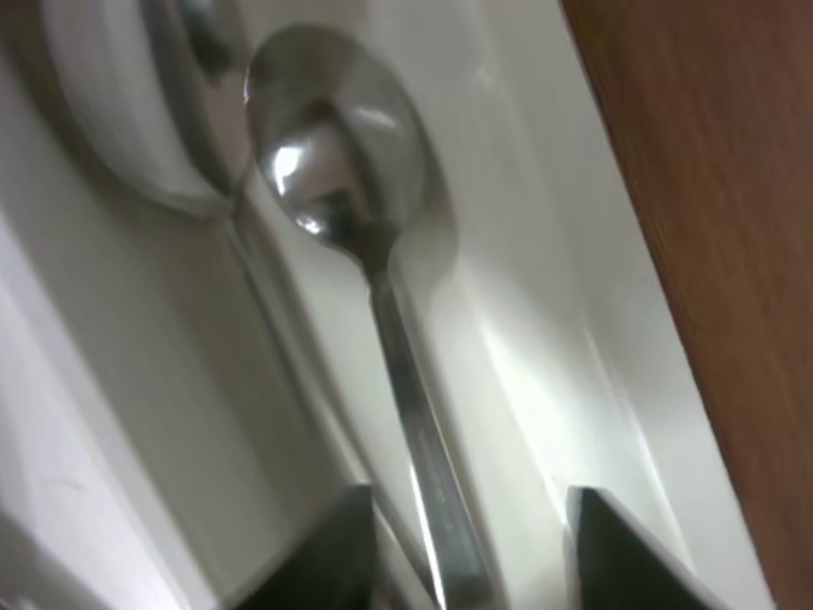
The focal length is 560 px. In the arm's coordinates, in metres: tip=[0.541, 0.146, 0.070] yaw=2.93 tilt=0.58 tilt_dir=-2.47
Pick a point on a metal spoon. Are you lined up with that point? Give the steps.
Metal spoon: pixel (333, 123)
Spot straight below the gripper: (372, 430)
Error right in the image ≈ -0.013 m
Error up in the image ≈ 0.085 m
Image right, in the arm's axes = (cos(yaw), sin(yaw)) = (cos(2.93), sin(2.93)) = (-0.978, 0.210)
Image up, in the arm's axes = (-sin(yaw), cos(yaw)) = (-0.210, -0.978)
Move = error right · image right + error up · image up = -0.013 · (-0.978, 0.210) + 0.085 · (-0.210, -0.978) = (-0.005, -0.086) m
Target = tip + move = (0.541, 0.146) + (-0.005, -0.086) = (0.536, 0.060) m
Length of the move = √((-0.005)² + (-0.086)²) = 0.086 m
Lined up (within 0.02 m)? 0.086 ≥ 0.02, so no
